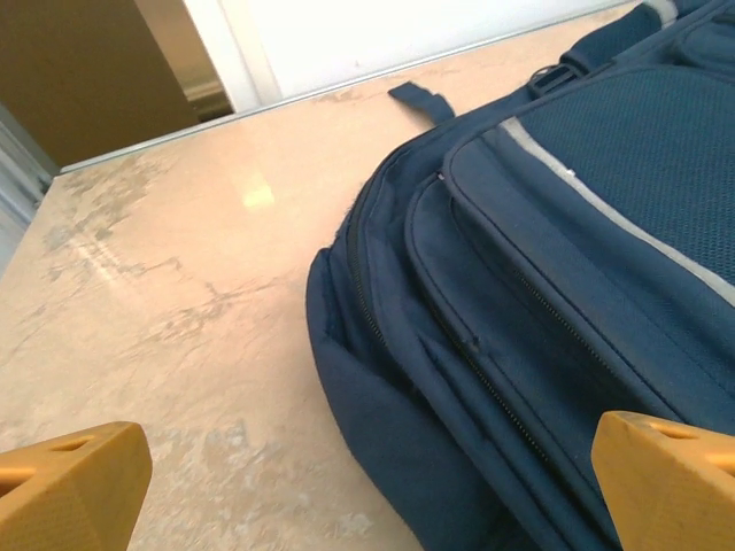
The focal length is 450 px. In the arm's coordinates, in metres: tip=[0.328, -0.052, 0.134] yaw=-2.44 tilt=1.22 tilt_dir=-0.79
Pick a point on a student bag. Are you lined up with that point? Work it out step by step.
Student bag: at (540, 230)
Where the gripper would land if lowered vertically: (420, 540)
Gap right in the image: about 0.066 m
Gap up in the image: about 0.107 m
Image right, in the arm's axes = (cos(yaw), sin(yaw)) = (cos(-2.44), sin(-2.44)) = (-0.764, -0.645)
Image up, in the arm's axes = (-sin(yaw), cos(yaw)) = (0.645, -0.764)
Move = gap right * image right + gap up * image up = 0.066 * (-0.764, -0.645) + 0.107 * (0.645, -0.764) = (0.019, -0.124) m
New position = tip + move = (0.328, -0.052) + (0.019, -0.124) = (0.347, -0.176) m
Distance to move = sqrt(0.019^2 + (-0.124)^2) = 0.125 m
Lined up (within 0.02 m)? 0.125 >= 0.02, so no
